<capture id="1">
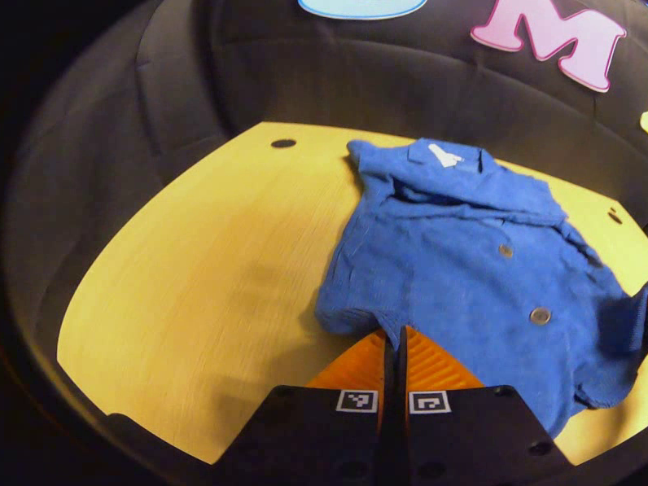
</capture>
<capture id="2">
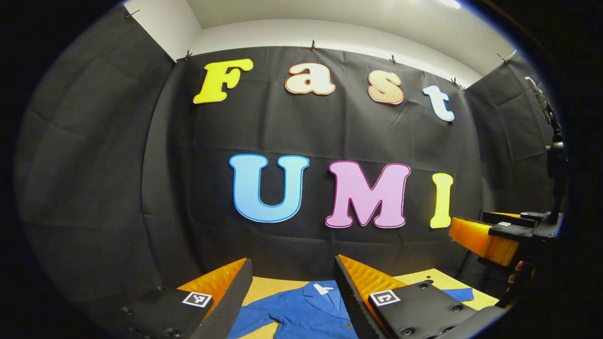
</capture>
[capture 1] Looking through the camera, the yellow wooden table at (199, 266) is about 271 millimetres away.
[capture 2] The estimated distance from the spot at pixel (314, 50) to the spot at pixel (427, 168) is 822 millimetres.
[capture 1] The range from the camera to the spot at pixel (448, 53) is 346 millimetres.
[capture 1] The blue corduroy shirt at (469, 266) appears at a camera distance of 240 millimetres.
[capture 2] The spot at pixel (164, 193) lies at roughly 665 millimetres from the camera.
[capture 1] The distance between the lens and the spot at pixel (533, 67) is 282 millimetres.
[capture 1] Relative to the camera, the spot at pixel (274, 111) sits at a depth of 593 millimetres.
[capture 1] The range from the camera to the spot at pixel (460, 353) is 174 millimetres.
